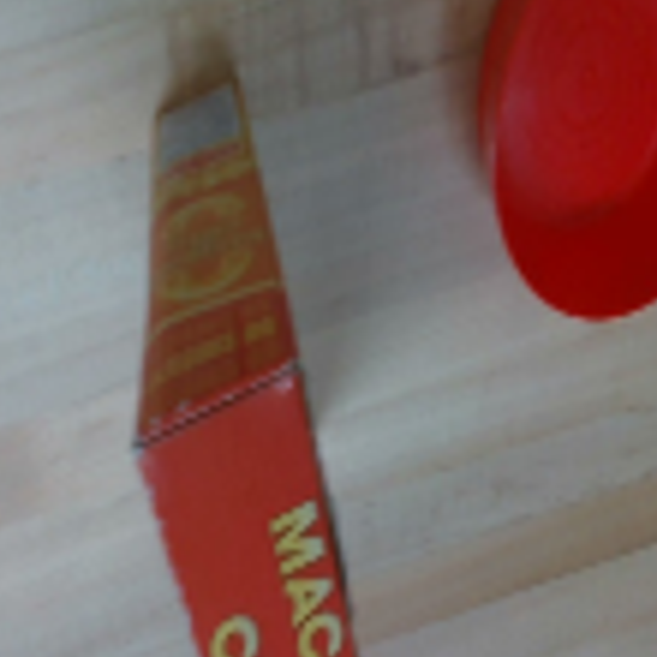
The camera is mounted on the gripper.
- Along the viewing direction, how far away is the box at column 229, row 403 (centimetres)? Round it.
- 15 cm
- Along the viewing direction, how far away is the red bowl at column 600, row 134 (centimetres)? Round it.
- 34 cm
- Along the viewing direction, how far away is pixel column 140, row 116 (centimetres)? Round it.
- 28 cm
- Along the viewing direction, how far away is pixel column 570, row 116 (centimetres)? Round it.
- 33 cm
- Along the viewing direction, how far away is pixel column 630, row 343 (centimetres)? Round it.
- 37 cm
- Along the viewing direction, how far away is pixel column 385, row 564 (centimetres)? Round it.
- 38 cm
